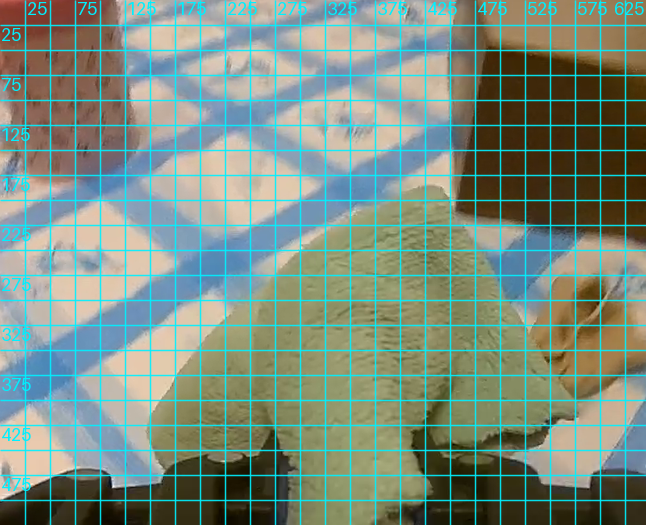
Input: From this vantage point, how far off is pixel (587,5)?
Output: 20.0 inches
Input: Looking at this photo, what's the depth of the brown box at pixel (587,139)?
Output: 13.4 inches
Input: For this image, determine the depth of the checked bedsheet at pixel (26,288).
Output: 13.1 inches
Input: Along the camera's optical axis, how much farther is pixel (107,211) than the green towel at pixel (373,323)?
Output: 9.4 inches
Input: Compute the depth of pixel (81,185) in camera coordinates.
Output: 15.9 inches
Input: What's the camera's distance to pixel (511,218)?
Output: 15.3 inches
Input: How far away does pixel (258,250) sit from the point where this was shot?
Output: 14.3 inches
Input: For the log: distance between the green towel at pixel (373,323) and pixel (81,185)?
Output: 12.4 inches
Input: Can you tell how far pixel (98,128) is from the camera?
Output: 15.6 inches
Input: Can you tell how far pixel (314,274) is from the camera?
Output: 6.0 inches
